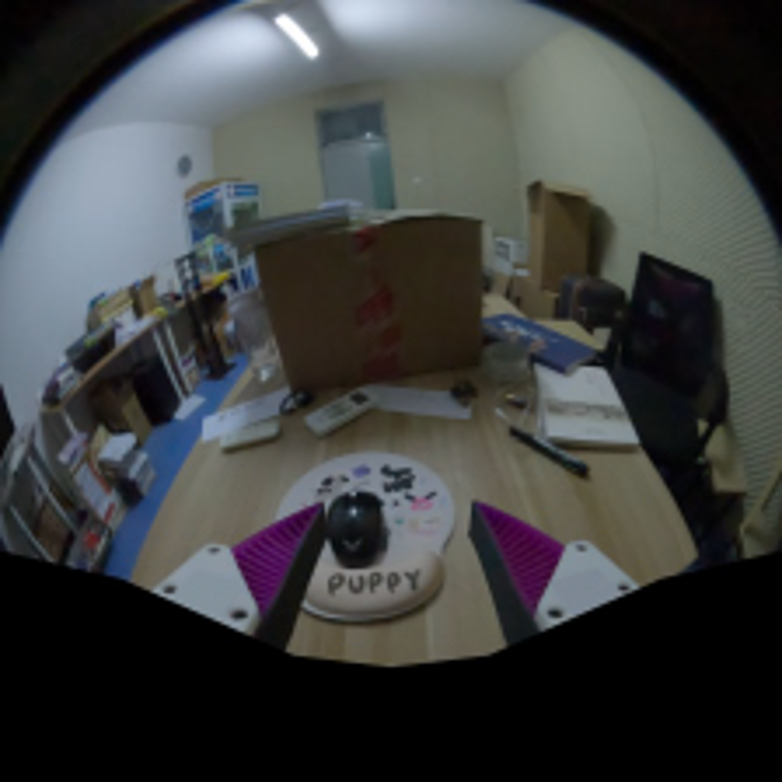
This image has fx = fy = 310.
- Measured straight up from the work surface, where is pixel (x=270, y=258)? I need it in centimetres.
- 28.7 centimeters.
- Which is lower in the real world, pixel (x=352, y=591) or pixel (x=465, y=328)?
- Pixel (x=352, y=591).
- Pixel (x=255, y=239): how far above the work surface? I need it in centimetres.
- 32.8 centimeters.
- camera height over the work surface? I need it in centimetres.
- 32.7 centimeters.
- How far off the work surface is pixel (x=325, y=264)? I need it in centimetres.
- 25.5 centimeters.
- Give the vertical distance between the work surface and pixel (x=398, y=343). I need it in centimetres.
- 8.0 centimeters.
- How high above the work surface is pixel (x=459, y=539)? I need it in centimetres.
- 0.0 centimeters.
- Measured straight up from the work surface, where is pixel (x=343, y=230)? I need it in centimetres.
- 30.9 centimeters.
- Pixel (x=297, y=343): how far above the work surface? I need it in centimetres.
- 11.3 centimeters.
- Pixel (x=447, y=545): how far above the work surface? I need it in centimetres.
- 0.0 centimeters.
